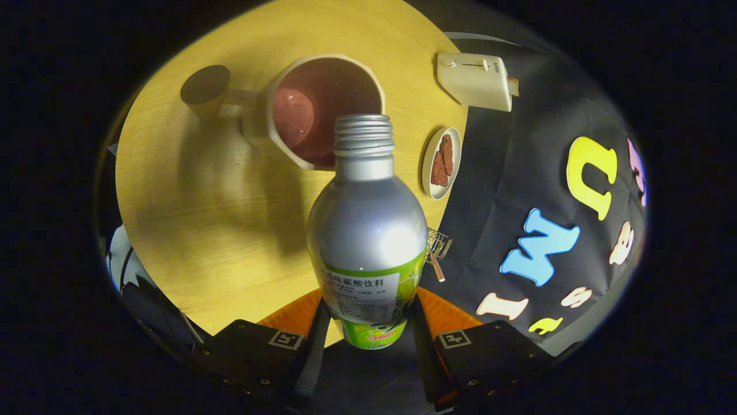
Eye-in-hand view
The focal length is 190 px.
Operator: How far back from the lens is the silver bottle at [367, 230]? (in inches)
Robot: 3.0 in
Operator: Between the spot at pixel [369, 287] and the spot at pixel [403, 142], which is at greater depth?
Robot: the spot at pixel [403, 142]
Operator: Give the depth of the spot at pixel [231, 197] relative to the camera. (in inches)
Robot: 6.6 in
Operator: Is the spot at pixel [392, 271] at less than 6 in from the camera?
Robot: yes
